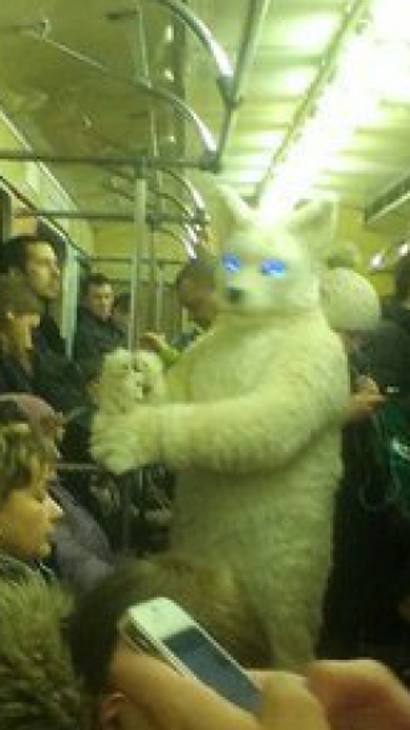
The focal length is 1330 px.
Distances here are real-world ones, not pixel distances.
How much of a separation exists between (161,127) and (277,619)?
4.58 m

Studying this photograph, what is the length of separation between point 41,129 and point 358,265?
3447 millimetres

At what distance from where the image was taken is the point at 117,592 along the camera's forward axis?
5.67 ft

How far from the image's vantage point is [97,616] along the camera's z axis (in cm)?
162

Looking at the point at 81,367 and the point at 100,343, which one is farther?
the point at 100,343

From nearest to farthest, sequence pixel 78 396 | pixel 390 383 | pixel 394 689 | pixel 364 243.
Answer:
pixel 394 689 < pixel 390 383 < pixel 78 396 < pixel 364 243

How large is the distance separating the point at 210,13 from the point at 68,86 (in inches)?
45.5

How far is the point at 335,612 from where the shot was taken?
3.34 m

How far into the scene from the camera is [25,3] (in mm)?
4399

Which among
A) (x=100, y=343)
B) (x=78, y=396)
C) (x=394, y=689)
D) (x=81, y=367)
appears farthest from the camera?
(x=100, y=343)

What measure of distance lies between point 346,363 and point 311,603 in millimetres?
568

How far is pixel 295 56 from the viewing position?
5.93 metres

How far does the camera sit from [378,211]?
416 inches

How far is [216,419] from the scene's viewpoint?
2.91 meters

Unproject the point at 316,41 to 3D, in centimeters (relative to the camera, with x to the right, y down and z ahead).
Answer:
(45, -132, 565)

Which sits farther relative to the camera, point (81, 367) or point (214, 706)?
point (81, 367)

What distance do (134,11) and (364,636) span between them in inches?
85.1

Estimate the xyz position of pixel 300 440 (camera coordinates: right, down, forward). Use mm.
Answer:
(210, 168, 2935)

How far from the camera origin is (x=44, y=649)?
151 cm

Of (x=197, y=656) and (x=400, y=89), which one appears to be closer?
(x=197, y=656)

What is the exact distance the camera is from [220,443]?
2.90 m

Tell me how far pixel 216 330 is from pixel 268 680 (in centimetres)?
246

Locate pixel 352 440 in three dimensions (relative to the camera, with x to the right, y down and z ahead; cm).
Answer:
(36, 19, 327)
